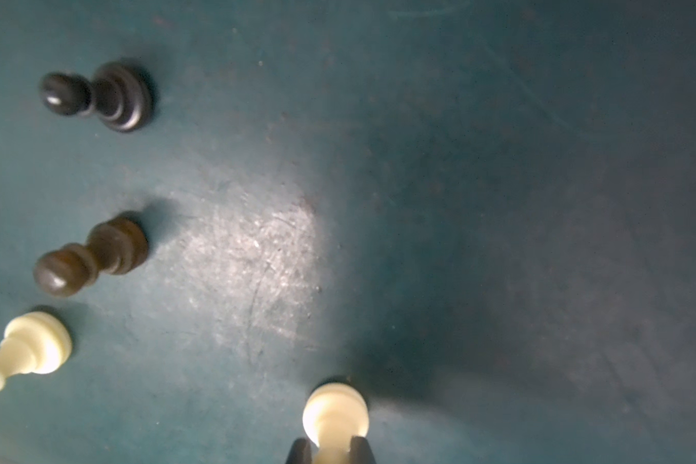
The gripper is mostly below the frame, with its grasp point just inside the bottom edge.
Tell me the horizontal and vertical moves to align the end effector with the black pawn @ column 117, row 95. Use m. Reply in plain English.
To point right at the black pawn @ column 117, row 95, I need to shift 0.051 metres left and 0.085 metres up.
If I want the fingers aimed exactly at the white pawn @ column 35, row 348, how do I shift them without going forward (m)? Reply in plain English.
For a straight-on approach to the white pawn @ column 35, row 348, shift the end effector 0.097 metres left and 0.012 metres up.
Distance the end effector must still advance to come level with the white pawn @ column 35, row 348 (m)? Reply in plain English.
The forward offset of the white pawn @ column 35, row 348 from the gripper's fingertips along the approach axis is 0.030 metres.
Estimate the distance from the camera to the black pawn @ column 117, row 95. Use m. Reply in plain English.
Relative to the camera, the black pawn @ column 117, row 95 sits at a depth of 0.086 metres.
